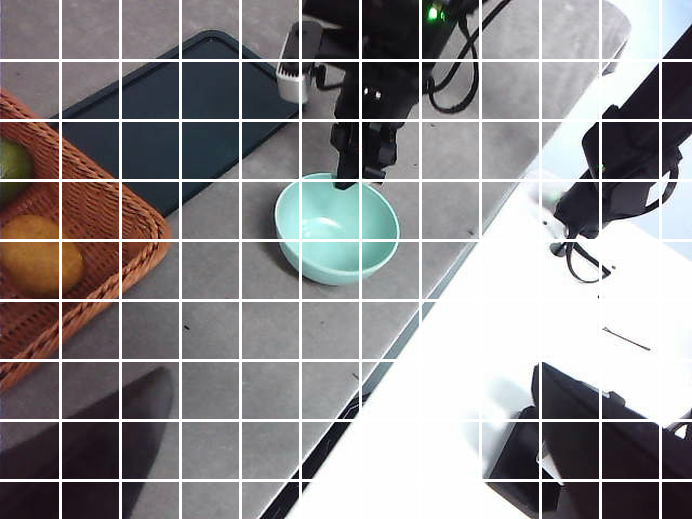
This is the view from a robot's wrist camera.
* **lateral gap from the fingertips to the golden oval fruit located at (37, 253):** left: 10 in
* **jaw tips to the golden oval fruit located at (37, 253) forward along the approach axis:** 10 in
